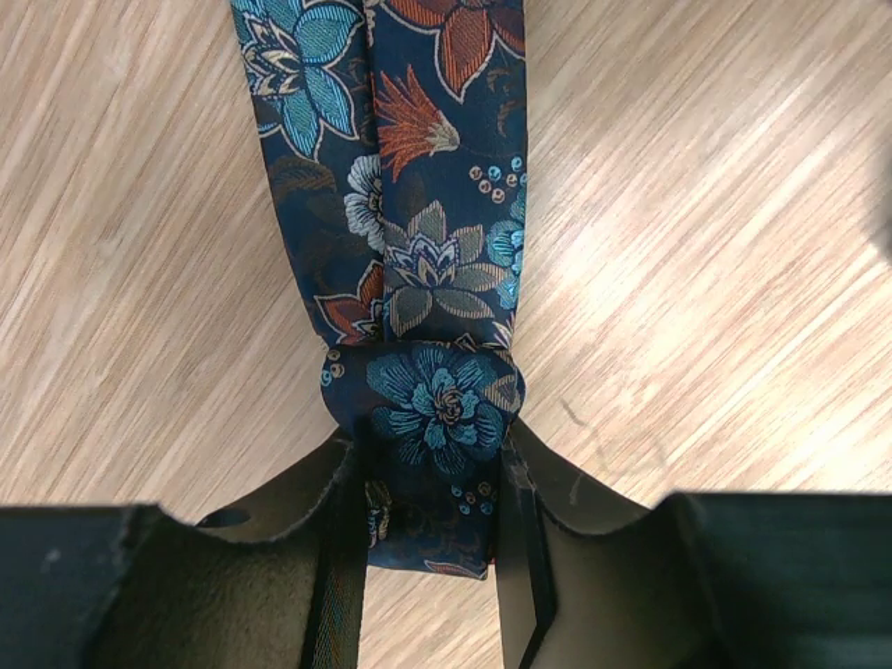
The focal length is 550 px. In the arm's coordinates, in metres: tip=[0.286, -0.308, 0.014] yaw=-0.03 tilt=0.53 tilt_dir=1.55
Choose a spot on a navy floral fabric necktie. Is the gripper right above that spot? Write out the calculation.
Navy floral fabric necktie: at (392, 101)
Where the gripper would land: (434, 404)
Offset right in the image ≈ -0.007 m
Offset up in the image ≈ 0.075 m
Image right, in the arm's axes = (cos(yaw), sin(yaw)) = (cos(-0.03), sin(-0.03)) = (1.000, -0.030)
Image up, in the arm's axes = (-sin(yaw), cos(yaw)) = (0.030, 1.000)
Move = offset right × image right + offset up × image up = -0.007 × (1.000, -0.030) + 0.075 × (0.030, 1.000) = (-0.005, 0.075) m
New position = tip + move = (0.286, -0.308) + (-0.005, 0.075) = (0.281, -0.233) m
Distance to move = √((-0.005)² + 0.075²) = 0.075 m
Lined up (within 0.02 m)? 0.075 ≥ 0.02, so no
